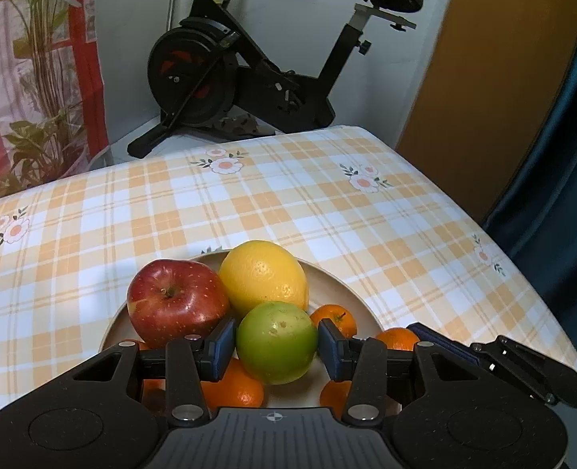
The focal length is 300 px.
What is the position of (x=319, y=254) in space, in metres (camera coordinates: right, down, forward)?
(0.029, 0.018, 0.272)

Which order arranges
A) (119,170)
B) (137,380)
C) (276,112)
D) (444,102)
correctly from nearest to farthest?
1. (137,380)
2. (119,170)
3. (444,102)
4. (276,112)

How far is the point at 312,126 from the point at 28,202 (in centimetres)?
97.2

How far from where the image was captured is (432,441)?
45 mm

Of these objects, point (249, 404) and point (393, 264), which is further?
point (393, 264)

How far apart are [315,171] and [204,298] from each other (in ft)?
0.828

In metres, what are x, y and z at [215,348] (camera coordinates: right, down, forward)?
(-0.027, 0.042, 0.103)

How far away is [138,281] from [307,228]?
17.4 cm

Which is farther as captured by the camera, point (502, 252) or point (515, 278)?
point (502, 252)

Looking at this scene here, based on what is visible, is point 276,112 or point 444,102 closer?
point 444,102

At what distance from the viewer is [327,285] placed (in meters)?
0.222

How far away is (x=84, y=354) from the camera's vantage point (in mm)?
168

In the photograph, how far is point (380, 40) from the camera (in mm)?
964

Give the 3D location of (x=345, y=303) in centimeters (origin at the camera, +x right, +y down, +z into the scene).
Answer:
(4.3, 5.0, 21.5)

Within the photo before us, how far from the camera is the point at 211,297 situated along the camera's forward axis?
159 mm

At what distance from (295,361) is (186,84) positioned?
124.8cm

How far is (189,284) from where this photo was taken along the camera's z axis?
15.8 cm

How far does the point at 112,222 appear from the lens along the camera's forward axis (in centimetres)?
25.9

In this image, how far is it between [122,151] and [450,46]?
4.160 feet

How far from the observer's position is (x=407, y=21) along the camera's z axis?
27.46 inches

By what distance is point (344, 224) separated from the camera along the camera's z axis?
0.307 metres

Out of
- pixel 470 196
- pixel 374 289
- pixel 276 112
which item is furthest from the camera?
pixel 276 112
